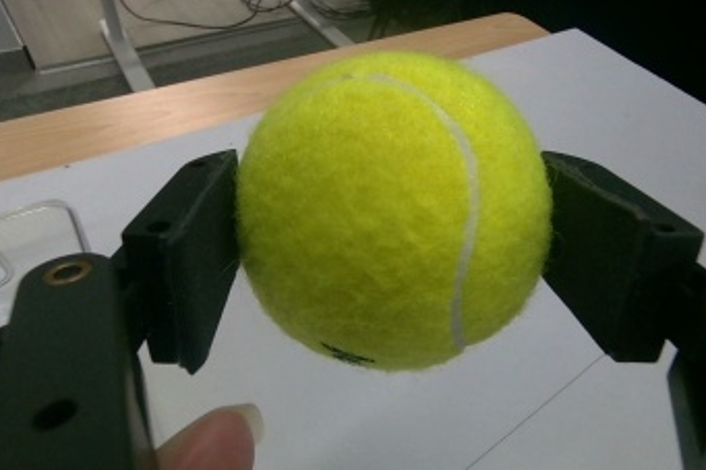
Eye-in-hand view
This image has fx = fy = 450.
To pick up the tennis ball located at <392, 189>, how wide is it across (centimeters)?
6.6

